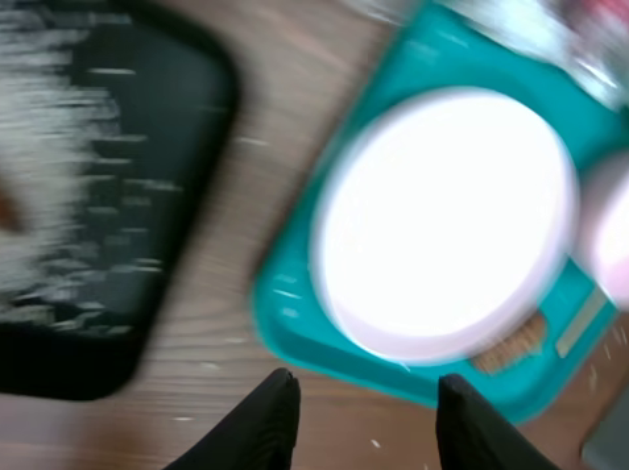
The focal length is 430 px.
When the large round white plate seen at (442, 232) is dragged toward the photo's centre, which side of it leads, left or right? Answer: left
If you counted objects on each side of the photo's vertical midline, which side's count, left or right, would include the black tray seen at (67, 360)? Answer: left
